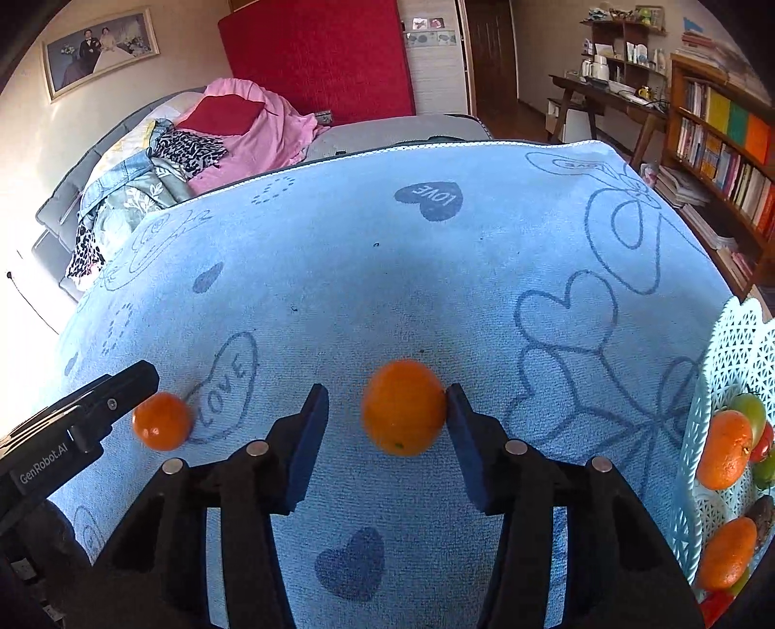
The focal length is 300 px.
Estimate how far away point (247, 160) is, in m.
1.09
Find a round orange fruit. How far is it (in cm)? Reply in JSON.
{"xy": [405, 402], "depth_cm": 10.8}
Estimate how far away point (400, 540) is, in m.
0.10
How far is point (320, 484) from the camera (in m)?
0.12
